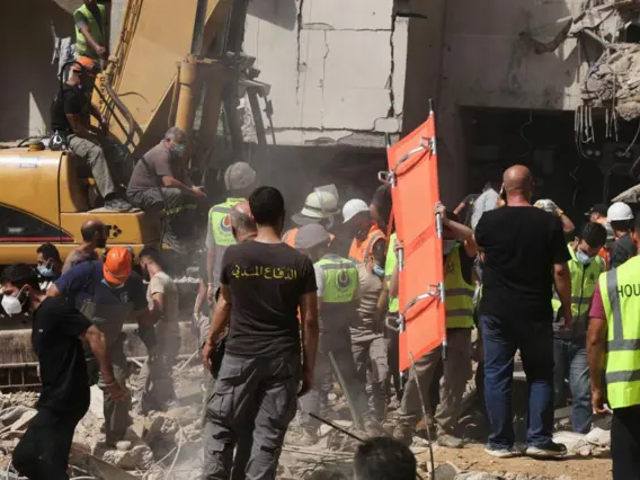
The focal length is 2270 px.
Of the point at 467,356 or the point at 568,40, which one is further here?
the point at 568,40

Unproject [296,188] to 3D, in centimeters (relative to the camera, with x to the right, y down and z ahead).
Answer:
(-33, -73, 3241)

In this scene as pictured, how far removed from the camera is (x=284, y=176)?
32.6 metres

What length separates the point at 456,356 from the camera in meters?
17.7

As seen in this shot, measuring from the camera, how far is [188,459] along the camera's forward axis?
17866mm

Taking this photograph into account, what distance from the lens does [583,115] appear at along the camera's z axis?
33.6m

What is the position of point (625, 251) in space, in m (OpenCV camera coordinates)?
(2.59, 0.10, 19.22)

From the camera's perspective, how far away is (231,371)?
13058 mm

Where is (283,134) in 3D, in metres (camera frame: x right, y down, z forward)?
(-0.53, -1.52, 32.91)

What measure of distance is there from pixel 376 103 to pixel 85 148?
8962 mm

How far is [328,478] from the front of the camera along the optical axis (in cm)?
1602

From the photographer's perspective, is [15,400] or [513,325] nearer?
[513,325]

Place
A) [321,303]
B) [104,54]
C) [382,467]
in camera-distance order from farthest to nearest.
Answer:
[104,54] > [321,303] > [382,467]

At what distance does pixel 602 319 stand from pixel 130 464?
674 centimetres

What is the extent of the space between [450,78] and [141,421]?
1569 centimetres

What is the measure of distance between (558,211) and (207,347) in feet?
19.7

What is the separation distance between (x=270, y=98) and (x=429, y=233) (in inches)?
694

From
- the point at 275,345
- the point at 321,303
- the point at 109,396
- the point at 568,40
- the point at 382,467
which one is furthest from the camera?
the point at 568,40

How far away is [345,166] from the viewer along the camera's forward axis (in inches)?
1305

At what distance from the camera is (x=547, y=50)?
33448mm

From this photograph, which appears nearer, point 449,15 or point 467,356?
point 467,356

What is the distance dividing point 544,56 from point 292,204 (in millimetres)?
5097

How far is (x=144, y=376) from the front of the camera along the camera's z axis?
21214mm
